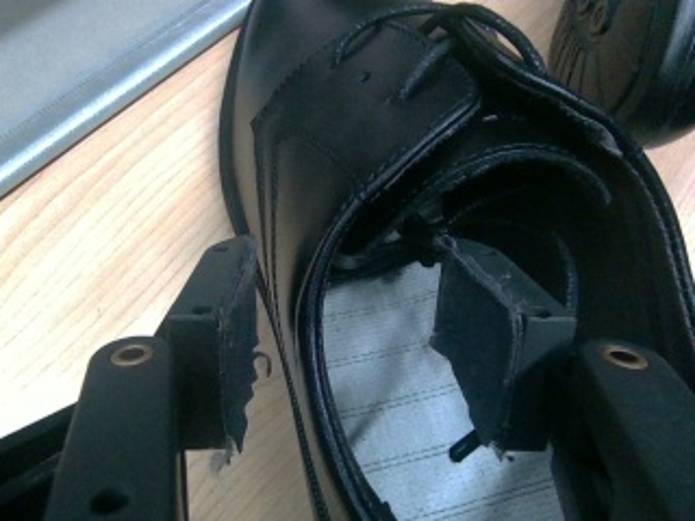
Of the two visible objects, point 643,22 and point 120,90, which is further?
point 120,90

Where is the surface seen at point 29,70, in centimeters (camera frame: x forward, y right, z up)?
(21.9, -15.7, 9.4)

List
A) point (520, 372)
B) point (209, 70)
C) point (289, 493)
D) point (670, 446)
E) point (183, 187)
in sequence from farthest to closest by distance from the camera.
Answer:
point (209, 70), point (183, 187), point (289, 493), point (520, 372), point (670, 446)

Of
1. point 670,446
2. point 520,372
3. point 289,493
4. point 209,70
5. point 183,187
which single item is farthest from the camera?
point 209,70

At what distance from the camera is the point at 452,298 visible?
97mm

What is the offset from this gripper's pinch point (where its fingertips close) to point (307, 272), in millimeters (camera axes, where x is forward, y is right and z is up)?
(-27, -7, 5)

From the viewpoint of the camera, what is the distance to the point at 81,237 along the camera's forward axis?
0.186 meters

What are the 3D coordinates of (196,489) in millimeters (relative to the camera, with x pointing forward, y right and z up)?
(152, -50, -76)

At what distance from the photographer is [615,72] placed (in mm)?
178

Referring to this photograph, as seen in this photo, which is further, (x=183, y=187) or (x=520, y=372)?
(x=183, y=187)

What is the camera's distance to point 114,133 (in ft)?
0.687

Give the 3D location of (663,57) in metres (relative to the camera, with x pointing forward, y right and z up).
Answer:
(0.160, 0.101, 0.066)

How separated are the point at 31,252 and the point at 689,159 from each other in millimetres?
292

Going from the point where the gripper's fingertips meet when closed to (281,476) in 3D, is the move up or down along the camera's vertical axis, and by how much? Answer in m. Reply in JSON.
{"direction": "down", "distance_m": 0.065}

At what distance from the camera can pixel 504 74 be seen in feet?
0.270

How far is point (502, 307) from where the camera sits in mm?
80

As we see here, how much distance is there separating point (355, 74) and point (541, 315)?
0.203 feet

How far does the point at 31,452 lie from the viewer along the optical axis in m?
0.062

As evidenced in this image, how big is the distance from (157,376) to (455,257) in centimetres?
6.0

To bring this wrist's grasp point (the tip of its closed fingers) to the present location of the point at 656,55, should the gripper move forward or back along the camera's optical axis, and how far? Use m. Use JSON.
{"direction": "forward", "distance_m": 0.047}

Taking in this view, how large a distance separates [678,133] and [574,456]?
0.150 m

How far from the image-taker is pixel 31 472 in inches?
2.38

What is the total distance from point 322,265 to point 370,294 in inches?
3.46

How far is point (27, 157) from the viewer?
0.198m

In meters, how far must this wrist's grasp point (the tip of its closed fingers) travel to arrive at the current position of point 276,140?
0.041

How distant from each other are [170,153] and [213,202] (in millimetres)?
34

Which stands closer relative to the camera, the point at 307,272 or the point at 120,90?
the point at 307,272
